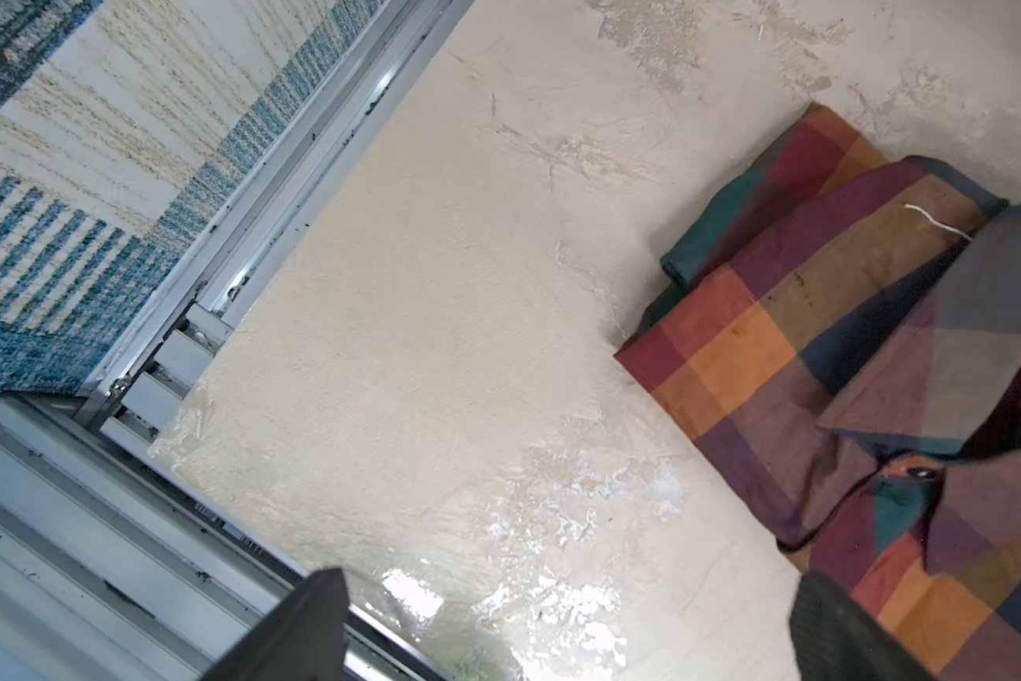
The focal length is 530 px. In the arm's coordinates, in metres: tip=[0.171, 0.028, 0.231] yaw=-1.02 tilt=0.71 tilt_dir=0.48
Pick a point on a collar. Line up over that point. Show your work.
Collar: pixel (986, 334)
Going straight down, the gripper lands at: (538, 492)
Error right in the picture ~ 0.228 m
Error up in the picture ~ 0.076 m
Picture right, in the arm's axes = (cos(yaw), sin(yaw)) = (cos(-1.02), sin(-1.02)) = (0.523, -0.852)
Picture up, in the arm's axes = (-sin(yaw), cos(yaw)) = (0.852, 0.523)
Move = error right * picture right + error up * picture up = 0.228 * (0.523, -0.852) + 0.076 * (0.852, 0.523) = (0.184, -0.155) m
Target = tip + move = (0.171, 0.028) + (0.184, -0.155) = (0.355, -0.127) m
Length of the move = sqrt(0.184**2 + (-0.155)**2) = 0.241 m
Lined up before moving (within 0.02 m)? 0.241 >= 0.02, so no
